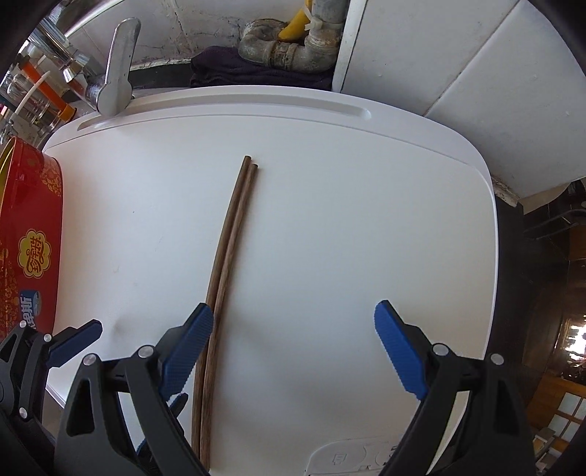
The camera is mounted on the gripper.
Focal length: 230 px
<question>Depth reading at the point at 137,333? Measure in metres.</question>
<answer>0.122m</answer>
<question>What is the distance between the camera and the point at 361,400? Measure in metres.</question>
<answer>0.119m</answer>
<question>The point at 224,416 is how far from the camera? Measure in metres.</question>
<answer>0.116m</answer>
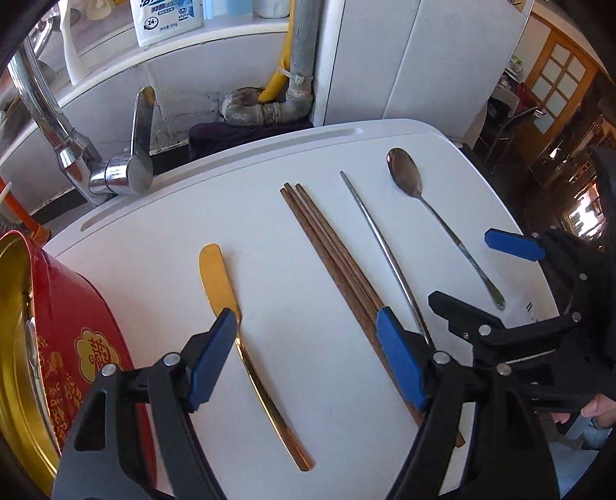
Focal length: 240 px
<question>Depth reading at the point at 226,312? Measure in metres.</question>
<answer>0.107m</answer>
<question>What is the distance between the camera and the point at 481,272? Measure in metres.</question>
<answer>0.168m</answer>
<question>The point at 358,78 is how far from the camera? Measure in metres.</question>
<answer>0.218m</answer>
